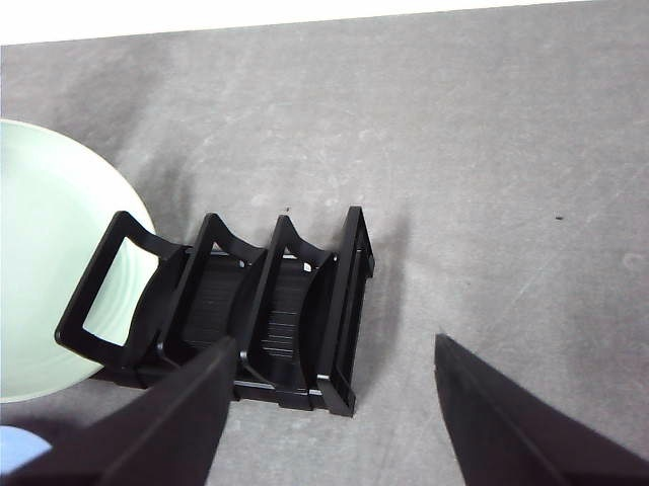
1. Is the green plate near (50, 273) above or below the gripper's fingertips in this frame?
above
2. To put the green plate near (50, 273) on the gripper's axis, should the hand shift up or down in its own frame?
down
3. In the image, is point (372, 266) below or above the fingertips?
above
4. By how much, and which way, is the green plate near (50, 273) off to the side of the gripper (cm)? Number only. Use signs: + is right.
-22.4
